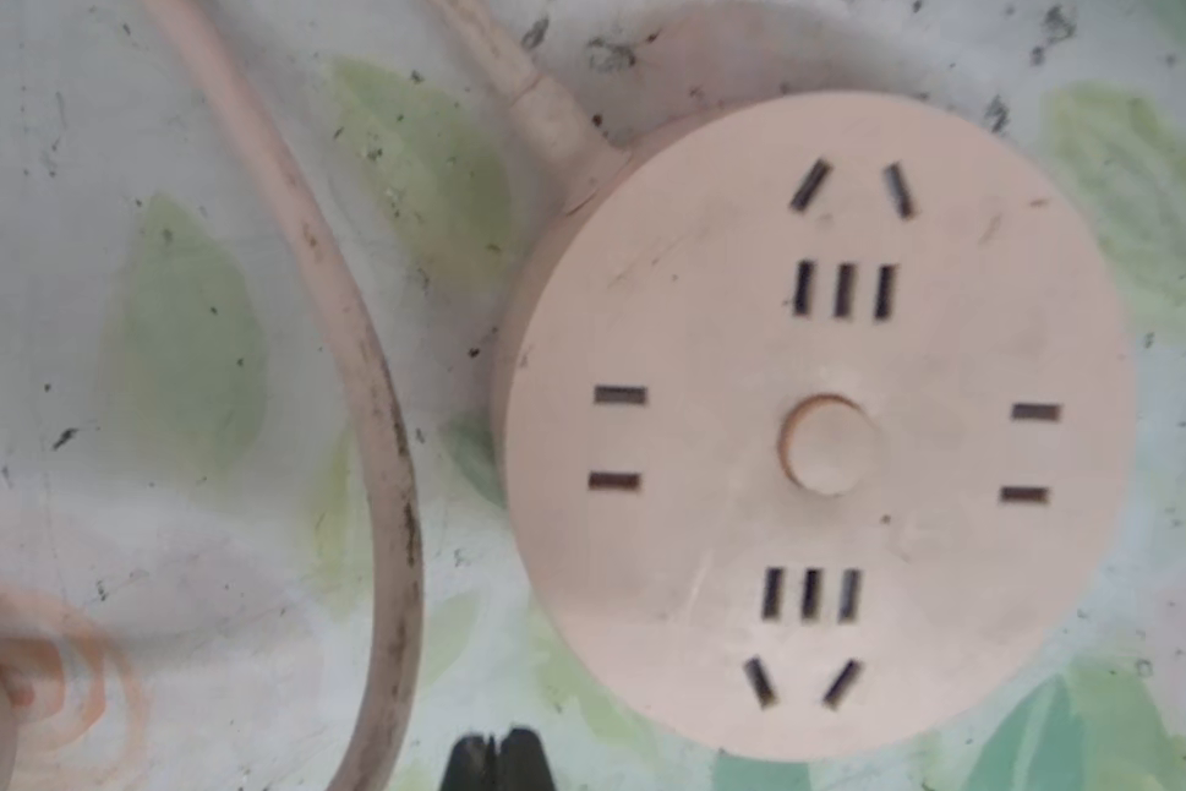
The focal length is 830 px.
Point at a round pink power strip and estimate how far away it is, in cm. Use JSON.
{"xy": [818, 355], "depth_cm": 12.6}
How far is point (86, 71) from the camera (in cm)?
13.9
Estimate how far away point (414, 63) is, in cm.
14.3
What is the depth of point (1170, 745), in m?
0.173
